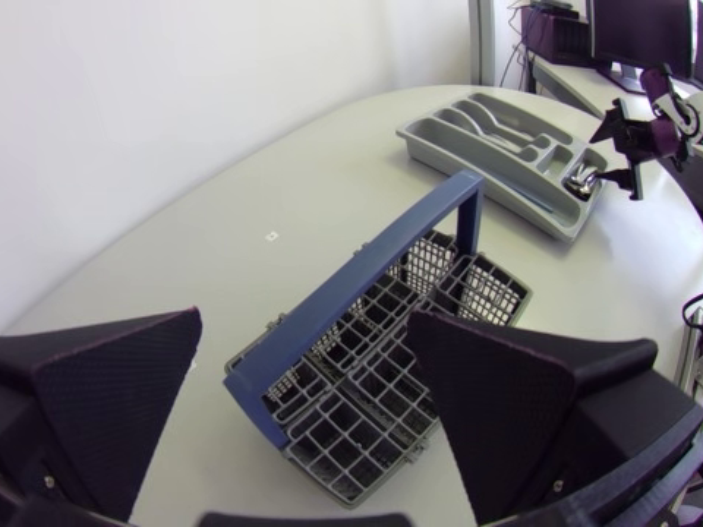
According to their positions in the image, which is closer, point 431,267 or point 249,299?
point 431,267

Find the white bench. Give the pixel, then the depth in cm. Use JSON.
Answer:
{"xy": [216, 174], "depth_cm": 67.4}

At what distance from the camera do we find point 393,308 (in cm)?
27.0

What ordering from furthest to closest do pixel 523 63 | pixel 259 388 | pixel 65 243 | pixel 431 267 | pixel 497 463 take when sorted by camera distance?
1. pixel 523 63
2. pixel 65 243
3. pixel 431 267
4. pixel 259 388
5. pixel 497 463

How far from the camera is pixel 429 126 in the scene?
58.9cm

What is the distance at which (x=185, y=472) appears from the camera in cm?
28.0

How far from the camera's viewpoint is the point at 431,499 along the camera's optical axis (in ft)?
0.826

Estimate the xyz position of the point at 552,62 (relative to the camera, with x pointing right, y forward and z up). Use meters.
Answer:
(0.808, 0.926, 0.731)

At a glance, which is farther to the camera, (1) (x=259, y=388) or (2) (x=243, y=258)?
(2) (x=243, y=258)

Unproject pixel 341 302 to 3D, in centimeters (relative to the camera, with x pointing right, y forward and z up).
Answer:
(-0.4, 15.2, -1.8)

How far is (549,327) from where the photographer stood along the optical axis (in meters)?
0.348

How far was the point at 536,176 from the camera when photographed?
18.30 inches

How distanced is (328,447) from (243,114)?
2.186 ft

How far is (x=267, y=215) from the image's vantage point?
541 mm

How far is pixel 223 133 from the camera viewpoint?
24.91 inches

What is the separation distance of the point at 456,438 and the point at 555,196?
0.494 meters

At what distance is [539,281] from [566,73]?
100.3 cm

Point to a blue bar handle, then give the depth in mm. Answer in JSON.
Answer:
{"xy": [355, 280], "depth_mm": 159}

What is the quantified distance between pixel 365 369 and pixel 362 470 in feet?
0.241
